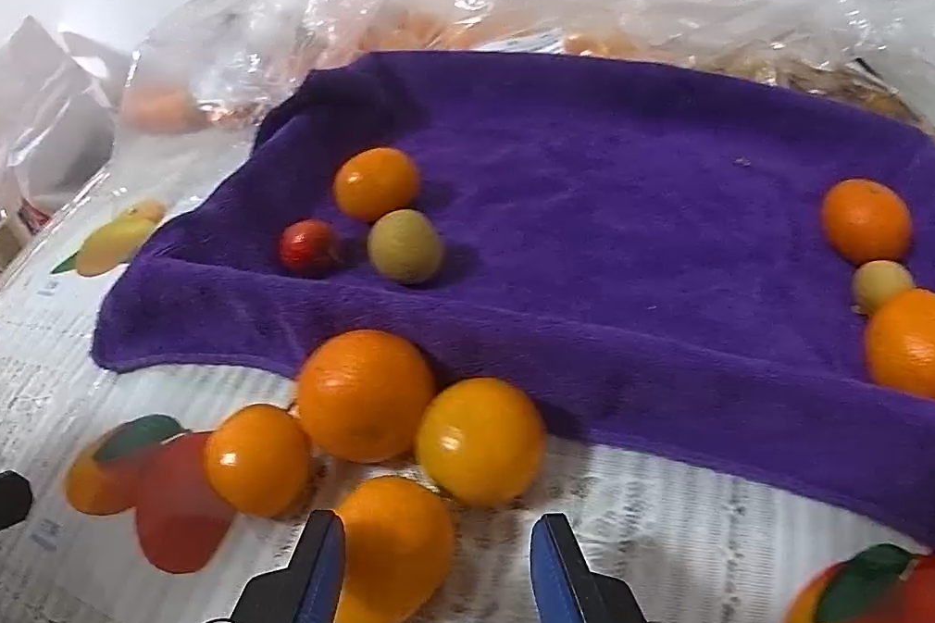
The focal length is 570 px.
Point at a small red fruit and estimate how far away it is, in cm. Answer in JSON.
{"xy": [309, 243], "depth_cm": 21.3}
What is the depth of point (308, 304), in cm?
16.9
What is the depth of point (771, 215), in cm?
21.0
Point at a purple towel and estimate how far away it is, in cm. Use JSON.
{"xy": [643, 268], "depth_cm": 20.0}
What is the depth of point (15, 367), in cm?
23.3
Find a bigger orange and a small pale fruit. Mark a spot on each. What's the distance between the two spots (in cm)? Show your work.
Bigger orange: at (366, 385), depth ≈ 14.8 cm
Small pale fruit: at (406, 252), depth ≈ 19.7 cm
Offset in the image plane ≈ 4.7 cm
Depth offset = 19.7 - 14.8 = 4.9 cm
Straight-line distance = sqrt(offset in the image plane^2 + depth offset^2) = sqrt(4.7^2 + 4.9^2) = 6.8 cm
